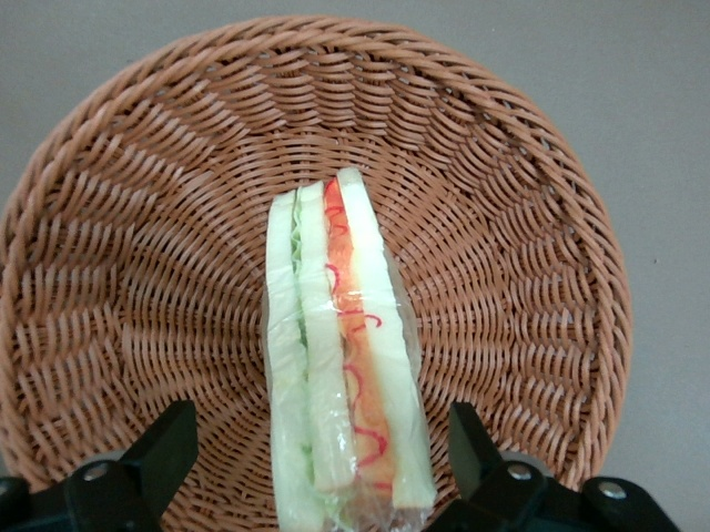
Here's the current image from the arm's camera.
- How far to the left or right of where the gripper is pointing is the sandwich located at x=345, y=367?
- Right by 0.8cm
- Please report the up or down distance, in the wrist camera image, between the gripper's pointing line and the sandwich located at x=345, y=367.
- Up by 2.3cm
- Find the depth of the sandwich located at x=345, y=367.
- About 14.4cm
